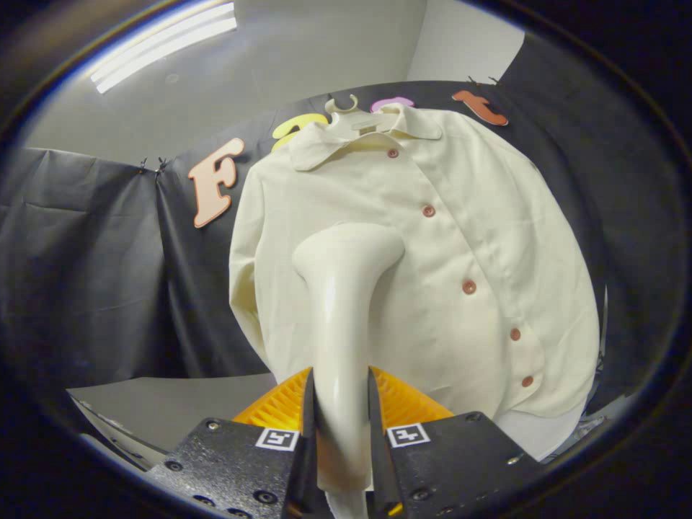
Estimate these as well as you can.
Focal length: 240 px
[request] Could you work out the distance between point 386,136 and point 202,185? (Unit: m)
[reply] approx. 0.713 meters
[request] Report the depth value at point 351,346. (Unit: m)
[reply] approx. 0.125 meters
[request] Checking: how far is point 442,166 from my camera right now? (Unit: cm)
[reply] approx. 25.7 centimeters
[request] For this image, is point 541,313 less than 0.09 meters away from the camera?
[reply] no
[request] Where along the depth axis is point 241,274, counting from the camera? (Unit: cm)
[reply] approx. 24.6 centimeters
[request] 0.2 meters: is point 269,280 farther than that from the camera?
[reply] yes
